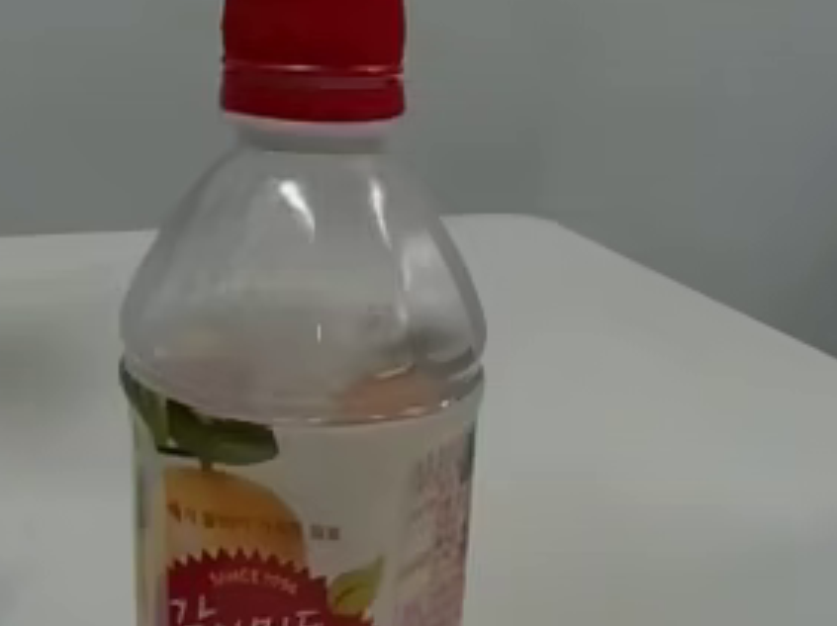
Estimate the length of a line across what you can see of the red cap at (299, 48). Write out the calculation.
True size ~ 2.8 cm
Opposite edges: (227, 48), (402, 48)
Apparent size = 402 - 227 = 175 px
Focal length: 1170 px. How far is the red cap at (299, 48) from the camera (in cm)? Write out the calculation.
Depth = focal length * true size / apparent size = 1170 * 2.8 / 175 = 18.7 cm
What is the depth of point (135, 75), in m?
1.382
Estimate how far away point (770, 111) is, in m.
1.674
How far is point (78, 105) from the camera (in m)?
1.376
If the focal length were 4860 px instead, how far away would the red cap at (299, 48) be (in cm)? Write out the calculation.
Depth = focal length * true size / apparent size = 4860 * 2.8 / 175 = 77.8 cm
